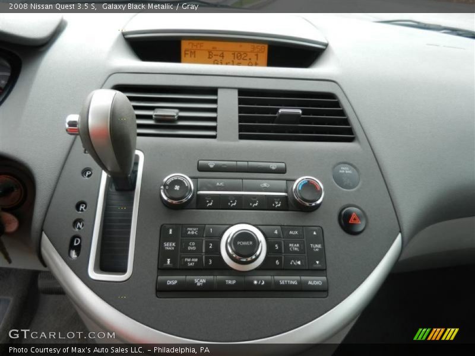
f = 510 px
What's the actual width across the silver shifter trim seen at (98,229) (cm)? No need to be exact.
5
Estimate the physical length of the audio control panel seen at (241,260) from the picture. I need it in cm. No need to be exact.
19
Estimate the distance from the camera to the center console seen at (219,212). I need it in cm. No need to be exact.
61
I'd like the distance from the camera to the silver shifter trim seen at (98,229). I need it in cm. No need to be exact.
60
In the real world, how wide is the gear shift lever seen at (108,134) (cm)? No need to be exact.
6
